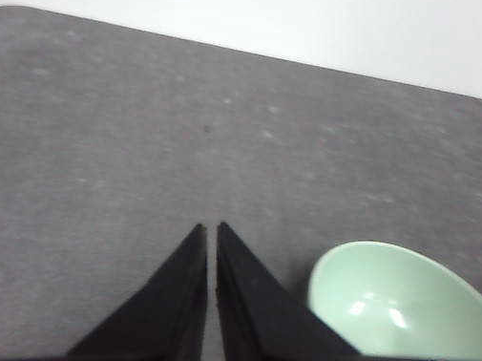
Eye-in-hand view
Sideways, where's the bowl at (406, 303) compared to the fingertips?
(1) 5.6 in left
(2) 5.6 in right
(2)
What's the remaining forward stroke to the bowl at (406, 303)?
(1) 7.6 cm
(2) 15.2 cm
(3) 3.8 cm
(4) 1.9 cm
(2)
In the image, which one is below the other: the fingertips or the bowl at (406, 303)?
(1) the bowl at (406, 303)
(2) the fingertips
(1)
